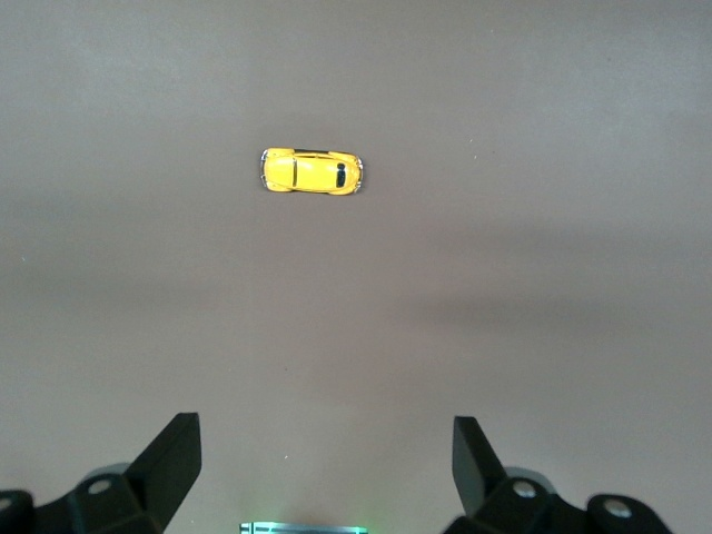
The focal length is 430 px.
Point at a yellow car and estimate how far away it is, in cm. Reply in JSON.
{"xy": [290, 169], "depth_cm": 46.2}
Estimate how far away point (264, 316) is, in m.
0.55
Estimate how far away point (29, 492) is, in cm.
63.3
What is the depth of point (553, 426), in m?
0.59
